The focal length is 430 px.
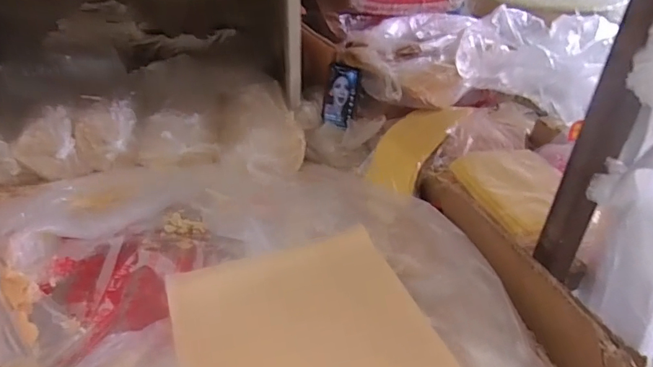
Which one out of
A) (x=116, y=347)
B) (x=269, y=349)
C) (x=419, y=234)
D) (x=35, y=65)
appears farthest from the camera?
(x=35, y=65)

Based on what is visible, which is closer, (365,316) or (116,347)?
(116,347)

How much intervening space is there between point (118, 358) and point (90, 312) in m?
0.111

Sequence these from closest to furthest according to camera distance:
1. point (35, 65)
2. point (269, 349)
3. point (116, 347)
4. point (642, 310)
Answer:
point (642, 310)
point (116, 347)
point (269, 349)
point (35, 65)

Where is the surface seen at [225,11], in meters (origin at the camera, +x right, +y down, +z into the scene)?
(-0.264, -0.451, 1.136)

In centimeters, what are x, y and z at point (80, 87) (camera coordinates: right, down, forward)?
(-52.7, -20.5, 93.1)

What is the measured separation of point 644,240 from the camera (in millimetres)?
426

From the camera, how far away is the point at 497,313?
601 millimetres

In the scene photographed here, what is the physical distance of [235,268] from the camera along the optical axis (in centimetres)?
65.7

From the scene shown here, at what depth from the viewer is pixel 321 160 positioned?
0.909m

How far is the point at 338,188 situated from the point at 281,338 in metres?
0.308

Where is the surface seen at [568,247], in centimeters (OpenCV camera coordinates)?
(32.4, 8.6, 58.0)

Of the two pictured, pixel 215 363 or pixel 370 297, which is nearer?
pixel 215 363

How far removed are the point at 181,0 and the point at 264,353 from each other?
92.5 cm

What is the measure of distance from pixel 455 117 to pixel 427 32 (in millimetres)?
252

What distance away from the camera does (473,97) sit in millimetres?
1021

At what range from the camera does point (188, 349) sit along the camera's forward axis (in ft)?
1.903

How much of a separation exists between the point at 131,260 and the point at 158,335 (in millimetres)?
153

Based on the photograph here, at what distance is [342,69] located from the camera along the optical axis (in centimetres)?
96.5

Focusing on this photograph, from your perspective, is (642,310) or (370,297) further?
(370,297)

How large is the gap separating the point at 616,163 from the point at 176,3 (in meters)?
1.059

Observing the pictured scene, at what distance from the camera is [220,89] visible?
1052mm

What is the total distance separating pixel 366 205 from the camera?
2.589 ft
